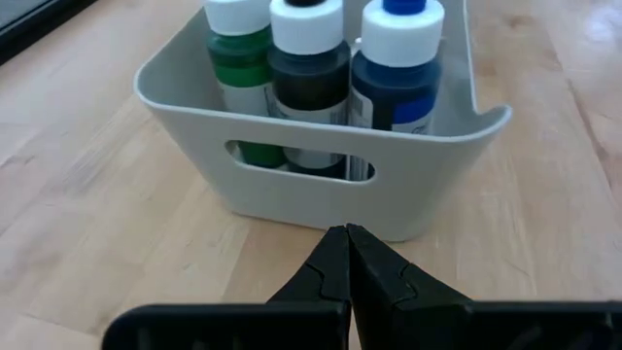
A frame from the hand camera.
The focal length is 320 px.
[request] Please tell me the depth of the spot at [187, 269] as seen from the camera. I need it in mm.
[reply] 162 millimeters.
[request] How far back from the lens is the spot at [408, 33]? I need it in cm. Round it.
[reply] 11 centimeters.
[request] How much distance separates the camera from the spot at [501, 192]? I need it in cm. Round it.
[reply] 18 centimeters.
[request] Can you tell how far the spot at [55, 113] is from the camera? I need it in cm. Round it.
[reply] 25 centimeters.
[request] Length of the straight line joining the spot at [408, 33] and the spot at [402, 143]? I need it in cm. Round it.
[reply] 4 centimeters.
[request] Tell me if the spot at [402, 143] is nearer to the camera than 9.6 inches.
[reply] Yes.
